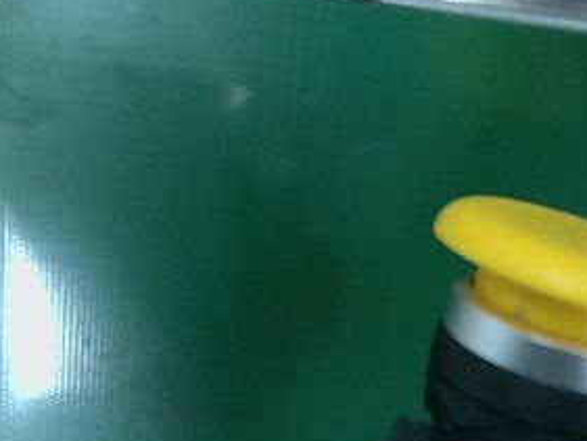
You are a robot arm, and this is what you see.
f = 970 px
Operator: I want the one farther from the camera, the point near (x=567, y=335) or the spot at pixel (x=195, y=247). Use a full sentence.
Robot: Of the point near (x=567, y=335) and the spot at pixel (x=195, y=247), the more distant from the viewpoint is the spot at pixel (x=195, y=247).
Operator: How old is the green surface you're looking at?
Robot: I can't tell how old the green surface is from a photo.
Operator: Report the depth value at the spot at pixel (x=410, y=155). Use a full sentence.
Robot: In camera coordinates, the spot at pixel (x=410, y=155) has a depth of 170 mm.
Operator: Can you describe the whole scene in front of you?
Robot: I see a smooth, shiny green surface filling most of the view, with a bright reflection at the left and a strip of silvery edge at the top right. At the lower right is a yellow, rounded, flared piece on a silver collar above a black body, which may be part of my own gripper. I don't see any separate objects lying on the green surface.
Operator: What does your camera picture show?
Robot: It shows a glossy green surface with a yellow, flared-tipped piece on a silver and black body at the lower right.
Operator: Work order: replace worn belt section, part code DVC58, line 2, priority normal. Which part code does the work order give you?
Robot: The work order gives the part code DVC58.
